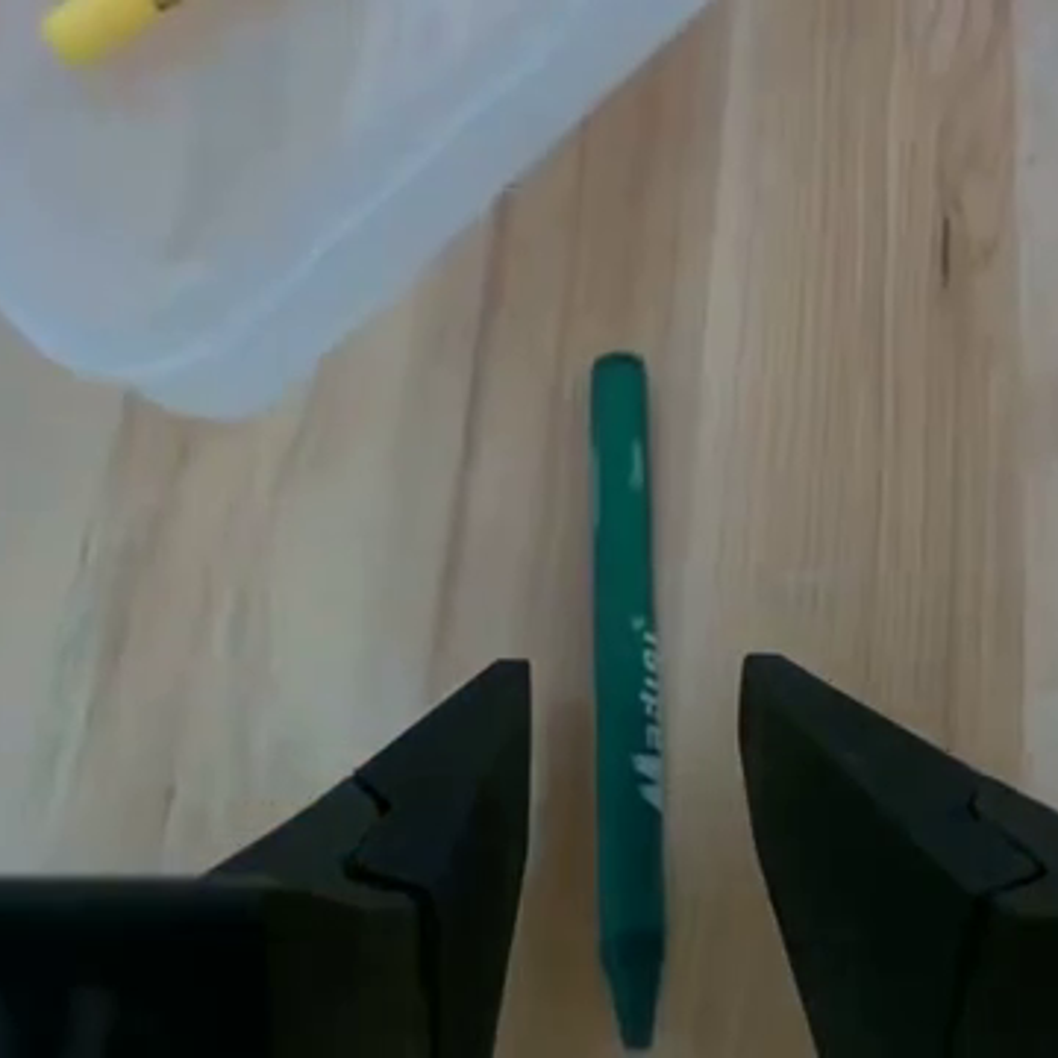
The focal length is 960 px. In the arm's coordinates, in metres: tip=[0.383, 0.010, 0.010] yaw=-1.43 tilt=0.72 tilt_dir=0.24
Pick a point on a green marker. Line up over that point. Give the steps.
Green marker: at (624, 665)
Where the gripper would land: (643, 726)
Offset right in the image ≈ -0.002 m
Offset up in the image ≈ 0.008 m
Image right, in the arm's axes = (cos(yaw), sin(yaw)) = (cos(-1.43), sin(-1.43)) = (0.140, -0.990)
Image up, in the arm's axes = (-sin(yaw), cos(yaw)) = (0.990, 0.140)
Move = offset right * image right + offset up * image up = -0.002 * (0.140, -0.990) + 0.008 * (0.990, 0.140) = (0.008, 0.003) m
New position = tip + move = (0.383, 0.010) + (0.008, 0.003) = (0.391, 0.013) m
Length of the move = sqrt(0.008^2 + 0.003^2) = 0.009 m
Lined up to begin with (within 0.02 m)? 0.009 < 0.02, so yes
